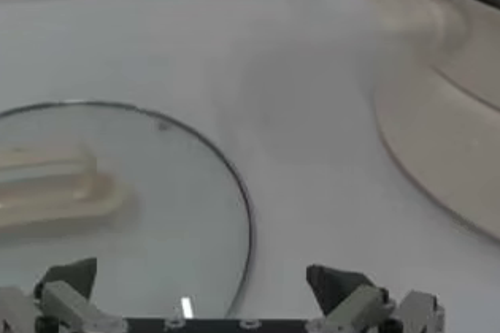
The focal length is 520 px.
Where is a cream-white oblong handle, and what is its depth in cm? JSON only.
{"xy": [48, 186], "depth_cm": 32.6}
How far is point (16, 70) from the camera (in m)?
0.517
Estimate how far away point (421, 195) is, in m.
0.366
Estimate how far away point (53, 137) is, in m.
0.424
